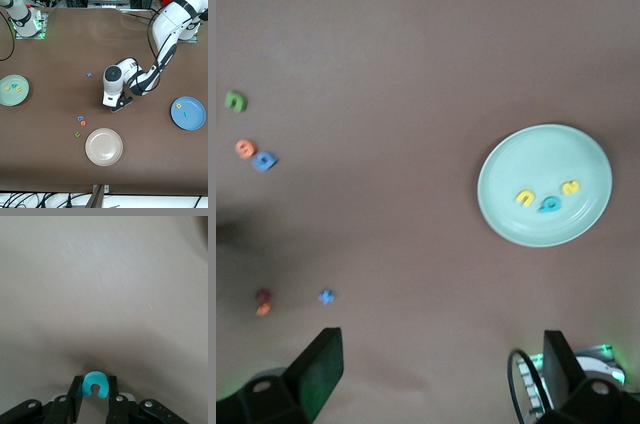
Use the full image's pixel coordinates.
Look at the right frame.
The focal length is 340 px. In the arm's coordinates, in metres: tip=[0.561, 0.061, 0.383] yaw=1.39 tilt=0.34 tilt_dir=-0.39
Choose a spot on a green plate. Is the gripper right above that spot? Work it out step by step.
Green plate: pixel (495, 168)
Going straight down, the gripper lands at: (477, 142)
Gap right in the picture ≈ 0.028 m
Gap up in the picture ≈ -0.039 m
Picture right, in the arm's axes = (cos(yaw), sin(yaw)) = (cos(1.39), sin(1.39)) = (0.180, 0.984)
Picture up, in the arm's axes = (-sin(yaw), cos(yaw)) = (-0.984, 0.180)
Move = gap right × picture right + gap up × picture up = 0.028 × (0.180, 0.984) + (-0.039) × (-0.984, 0.180) = (0.043, 0.021) m
Target = tip + move = (0.561, 0.061) + (0.043, 0.021) = (0.604, 0.082) m
Length of the move = √(0.043² + 0.021²) = 0.048 m
Lined up (within 0.02 m)? 0.048 ≥ 0.02, so no
